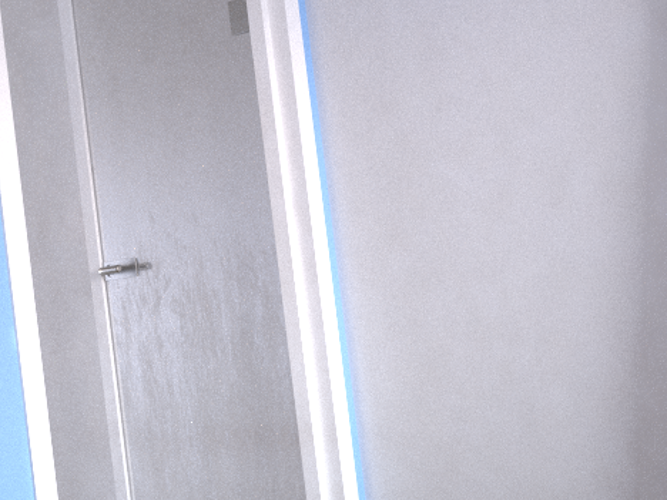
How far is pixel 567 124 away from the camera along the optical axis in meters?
3.10

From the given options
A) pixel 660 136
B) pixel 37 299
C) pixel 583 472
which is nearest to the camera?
pixel 660 136

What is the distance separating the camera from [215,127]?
3.85 m

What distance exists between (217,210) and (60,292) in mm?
1123

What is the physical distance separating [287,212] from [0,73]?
0.99 m

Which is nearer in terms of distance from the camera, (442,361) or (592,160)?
(592,160)

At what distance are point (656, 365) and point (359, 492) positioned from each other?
108 centimetres

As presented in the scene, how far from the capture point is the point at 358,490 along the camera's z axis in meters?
3.67

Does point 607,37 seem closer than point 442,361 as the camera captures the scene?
Yes

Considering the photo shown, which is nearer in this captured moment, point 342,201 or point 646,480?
point 646,480

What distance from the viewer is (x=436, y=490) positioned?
3.49 m

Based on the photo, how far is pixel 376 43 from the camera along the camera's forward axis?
3531mm

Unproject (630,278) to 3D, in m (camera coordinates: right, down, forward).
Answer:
(0.71, 0.07, 3.00)

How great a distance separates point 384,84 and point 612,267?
2.89ft

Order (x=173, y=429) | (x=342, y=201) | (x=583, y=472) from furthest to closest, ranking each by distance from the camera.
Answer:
(x=173, y=429)
(x=342, y=201)
(x=583, y=472)

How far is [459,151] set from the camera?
11.0 feet

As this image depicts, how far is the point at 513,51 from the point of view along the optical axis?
3.20 metres

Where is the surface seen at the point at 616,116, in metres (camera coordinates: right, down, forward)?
(0.68, -0.32, 3.00)

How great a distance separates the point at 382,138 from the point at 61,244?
65.1 inches

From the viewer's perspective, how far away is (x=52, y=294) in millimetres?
4778

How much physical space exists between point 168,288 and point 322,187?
671mm

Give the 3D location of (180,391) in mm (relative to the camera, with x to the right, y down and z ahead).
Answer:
(-485, 448, 4032)

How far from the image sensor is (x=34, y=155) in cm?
479
